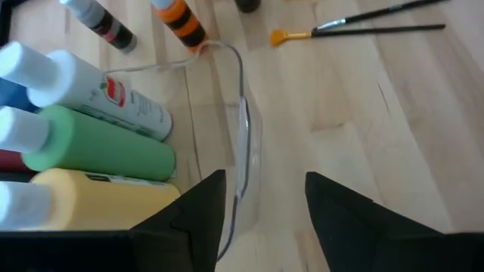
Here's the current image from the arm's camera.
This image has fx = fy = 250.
[request] Measured horizontally, which side edge of the photo is a shorter distance from the green bottle @ (61, 139): left or right?
[reply] left
[request] If the robot's rightward approach in the camera view was meant to end in line with the green bottle @ (61, 139), which error did it make, overshot or stopped short?
[reply] overshot
[request] Sorting detections by x descending, would the white cap @ (24, 125) come after or before an object sitting exactly at the image centre?
[reply] after
[request] Sorting the image centre and the yellow bottle @ (69, 200) by x descending, which comes first, the object or the centre?
[reply] the centre
